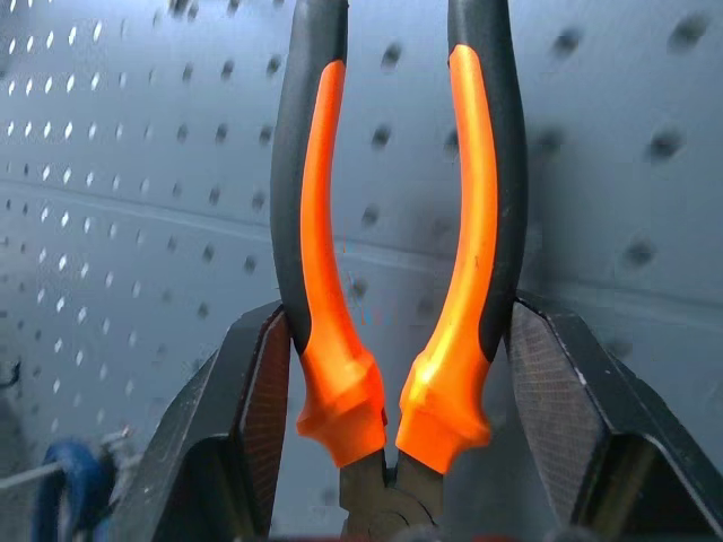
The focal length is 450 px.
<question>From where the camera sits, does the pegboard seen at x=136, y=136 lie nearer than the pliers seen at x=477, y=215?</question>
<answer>No</answer>
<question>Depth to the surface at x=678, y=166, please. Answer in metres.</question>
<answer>That's 0.107 m.</answer>
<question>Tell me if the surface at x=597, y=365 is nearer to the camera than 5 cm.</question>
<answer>No</answer>
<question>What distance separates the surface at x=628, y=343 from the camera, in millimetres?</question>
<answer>Depth: 115 mm.</answer>
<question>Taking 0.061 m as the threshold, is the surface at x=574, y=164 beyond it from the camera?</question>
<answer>Yes</answer>
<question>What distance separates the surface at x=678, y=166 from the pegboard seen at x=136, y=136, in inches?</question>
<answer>approx 8.1 in</answer>
